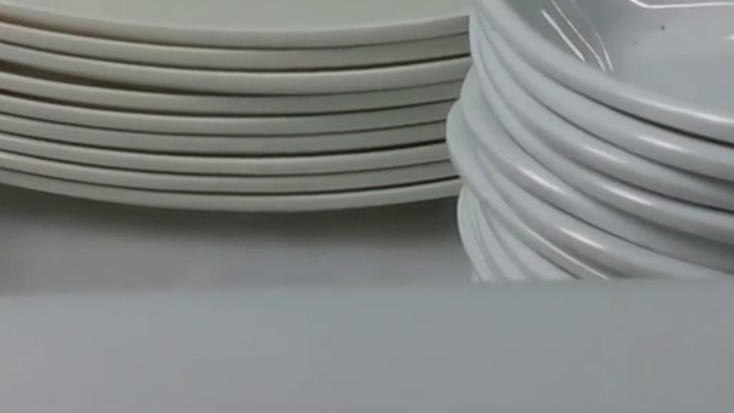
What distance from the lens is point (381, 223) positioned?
0.407 m

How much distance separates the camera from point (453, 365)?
147mm

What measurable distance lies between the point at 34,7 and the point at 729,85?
0.190 m

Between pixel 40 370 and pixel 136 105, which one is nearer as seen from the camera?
pixel 40 370

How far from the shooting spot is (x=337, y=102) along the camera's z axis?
354 millimetres

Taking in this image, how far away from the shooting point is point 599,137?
22.8cm

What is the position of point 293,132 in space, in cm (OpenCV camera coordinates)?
(-2.1, -2.1, 36.2)

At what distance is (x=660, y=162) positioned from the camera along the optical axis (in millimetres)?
221

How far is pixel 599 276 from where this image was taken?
238 millimetres

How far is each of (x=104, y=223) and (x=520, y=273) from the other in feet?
0.645

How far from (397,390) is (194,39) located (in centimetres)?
22.0

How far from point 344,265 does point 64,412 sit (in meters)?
0.254

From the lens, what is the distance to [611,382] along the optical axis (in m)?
0.145

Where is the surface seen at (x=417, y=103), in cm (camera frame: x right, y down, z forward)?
(1.4, -2.8, 35.4)

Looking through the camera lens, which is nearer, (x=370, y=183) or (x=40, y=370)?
(x=40, y=370)

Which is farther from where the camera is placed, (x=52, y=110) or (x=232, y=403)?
(x=52, y=110)

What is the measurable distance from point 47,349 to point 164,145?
0.740ft

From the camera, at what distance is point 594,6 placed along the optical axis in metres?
0.283

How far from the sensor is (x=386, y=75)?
1.136 feet

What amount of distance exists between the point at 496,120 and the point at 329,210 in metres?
0.162

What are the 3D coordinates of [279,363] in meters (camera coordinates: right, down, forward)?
(-0.010, 0.018, 0.147)
